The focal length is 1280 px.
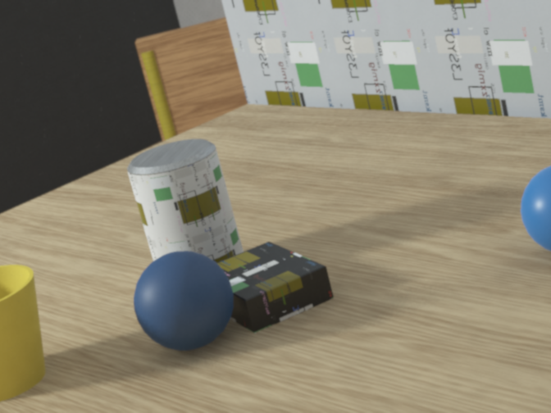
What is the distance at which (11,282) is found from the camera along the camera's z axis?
0.973 metres

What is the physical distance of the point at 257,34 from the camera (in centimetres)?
156.3

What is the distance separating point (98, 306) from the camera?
106.7cm

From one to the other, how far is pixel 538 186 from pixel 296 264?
0.191 meters

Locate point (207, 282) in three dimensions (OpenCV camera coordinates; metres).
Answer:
(-0.048, 0.054, 0.904)

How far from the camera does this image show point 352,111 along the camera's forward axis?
4.789 feet

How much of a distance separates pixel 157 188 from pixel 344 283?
0.549 ft

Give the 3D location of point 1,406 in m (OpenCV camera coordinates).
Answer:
(-0.197, 0.143, 0.924)

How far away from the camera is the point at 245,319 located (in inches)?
37.06

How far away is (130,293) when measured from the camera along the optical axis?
1.076m

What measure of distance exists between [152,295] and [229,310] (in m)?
0.058

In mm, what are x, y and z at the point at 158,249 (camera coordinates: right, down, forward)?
(-95, 35, 1040)

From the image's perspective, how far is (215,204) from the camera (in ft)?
3.377

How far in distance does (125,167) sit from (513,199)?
0.544 meters

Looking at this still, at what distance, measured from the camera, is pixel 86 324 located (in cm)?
103.3

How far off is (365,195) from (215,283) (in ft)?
0.978

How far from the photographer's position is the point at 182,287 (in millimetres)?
898

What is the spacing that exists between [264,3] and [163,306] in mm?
710
